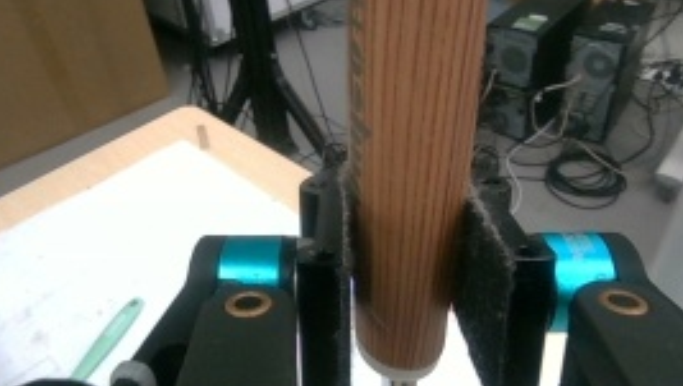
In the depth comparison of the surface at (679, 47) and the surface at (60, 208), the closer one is the surface at (60, 208).
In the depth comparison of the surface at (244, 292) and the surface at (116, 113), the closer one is the surface at (244, 292).
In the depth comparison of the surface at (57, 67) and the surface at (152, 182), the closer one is the surface at (152, 182).
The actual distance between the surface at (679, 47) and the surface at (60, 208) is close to 88.2 inches.
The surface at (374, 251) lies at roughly 3.7 inches from the camera.
